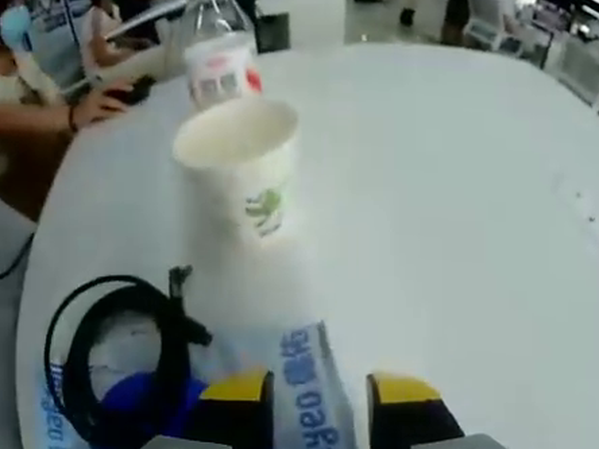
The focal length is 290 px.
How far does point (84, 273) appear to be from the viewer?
0.193 metres

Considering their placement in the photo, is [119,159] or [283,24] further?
[283,24]

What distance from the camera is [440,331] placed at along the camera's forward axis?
0.487ft

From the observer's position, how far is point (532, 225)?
0.631 feet

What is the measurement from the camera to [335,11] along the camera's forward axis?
4.901 feet

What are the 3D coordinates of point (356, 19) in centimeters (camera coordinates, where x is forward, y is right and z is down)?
(369.7, 84.4, -334.2)

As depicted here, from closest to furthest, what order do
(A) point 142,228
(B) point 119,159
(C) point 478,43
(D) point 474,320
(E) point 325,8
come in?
1. (D) point 474,320
2. (A) point 142,228
3. (B) point 119,159
4. (E) point 325,8
5. (C) point 478,43

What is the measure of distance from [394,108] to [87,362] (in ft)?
1.262

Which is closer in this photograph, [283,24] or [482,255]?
[482,255]

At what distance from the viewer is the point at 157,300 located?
0.157 m

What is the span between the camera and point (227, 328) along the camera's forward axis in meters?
0.159

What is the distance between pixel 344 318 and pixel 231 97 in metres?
0.167

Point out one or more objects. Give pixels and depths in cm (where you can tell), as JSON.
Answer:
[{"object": "plastic bottle", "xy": [219, 50], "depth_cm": 16.5}, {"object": "white table", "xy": [489, 242], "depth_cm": 18.6}, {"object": "white paper cup", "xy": [240, 180], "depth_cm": 14.1}, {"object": "black cable coil", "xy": [113, 366]}]

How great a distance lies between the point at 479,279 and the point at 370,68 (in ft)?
1.231

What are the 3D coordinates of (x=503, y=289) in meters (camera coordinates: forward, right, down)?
(0.160, 0.143, 0.043)

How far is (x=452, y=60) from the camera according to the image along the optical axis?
46.7cm

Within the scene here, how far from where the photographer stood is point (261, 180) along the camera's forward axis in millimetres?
146

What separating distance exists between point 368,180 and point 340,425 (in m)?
0.185
